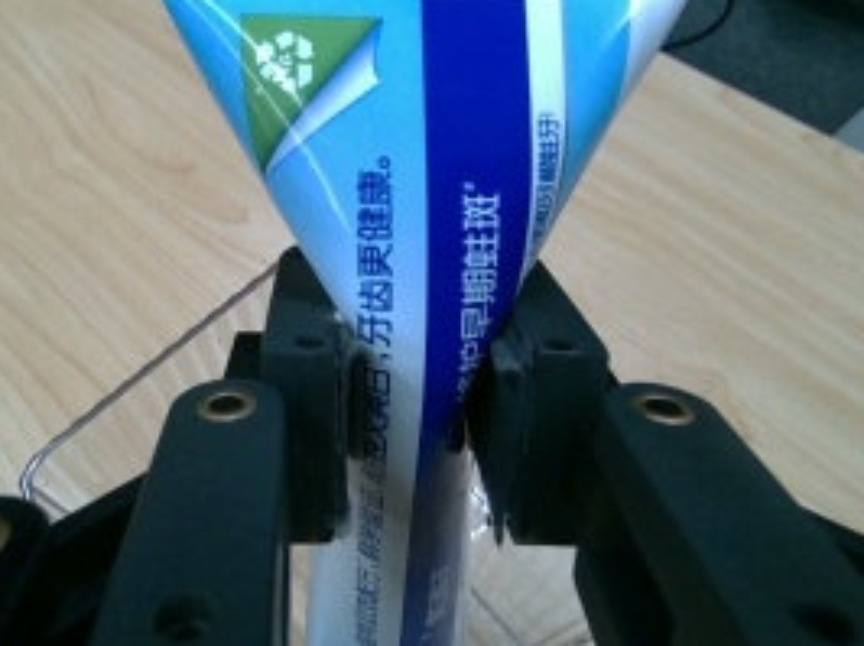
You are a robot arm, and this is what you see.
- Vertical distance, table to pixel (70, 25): 0 mm
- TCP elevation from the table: 150 mm
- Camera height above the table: 247 mm
